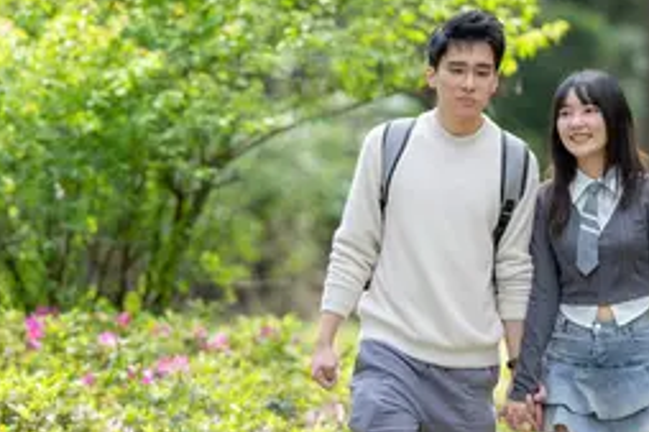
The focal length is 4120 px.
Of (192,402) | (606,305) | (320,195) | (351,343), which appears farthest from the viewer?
(320,195)

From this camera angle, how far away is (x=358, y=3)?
20275 mm

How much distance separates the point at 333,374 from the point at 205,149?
27.6 feet

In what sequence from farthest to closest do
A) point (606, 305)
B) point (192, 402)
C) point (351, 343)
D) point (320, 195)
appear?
point (320, 195), point (351, 343), point (192, 402), point (606, 305)

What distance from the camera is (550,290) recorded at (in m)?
12.0

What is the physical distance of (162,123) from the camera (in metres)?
19.3

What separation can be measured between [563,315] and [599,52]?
4680 centimetres

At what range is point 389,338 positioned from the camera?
11960 mm

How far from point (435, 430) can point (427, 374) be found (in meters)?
0.18

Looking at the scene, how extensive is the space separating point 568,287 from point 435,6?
778cm

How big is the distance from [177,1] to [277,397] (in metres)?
4.94

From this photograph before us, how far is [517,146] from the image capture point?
12208mm

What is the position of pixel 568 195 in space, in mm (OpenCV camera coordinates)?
(714, -60, 12047)

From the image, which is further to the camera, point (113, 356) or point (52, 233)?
point (52, 233)

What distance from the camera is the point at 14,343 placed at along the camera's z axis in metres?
16.3

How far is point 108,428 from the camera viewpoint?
527 inches

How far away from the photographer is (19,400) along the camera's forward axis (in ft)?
44.5

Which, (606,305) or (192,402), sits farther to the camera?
(192,402)

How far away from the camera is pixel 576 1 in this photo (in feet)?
201

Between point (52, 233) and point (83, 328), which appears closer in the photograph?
point (83, 328)

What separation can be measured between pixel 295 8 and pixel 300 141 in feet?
75.5

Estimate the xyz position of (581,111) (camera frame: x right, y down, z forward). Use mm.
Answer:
(748, -305, 11977)

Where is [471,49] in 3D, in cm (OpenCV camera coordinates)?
(42, -48, 1187)
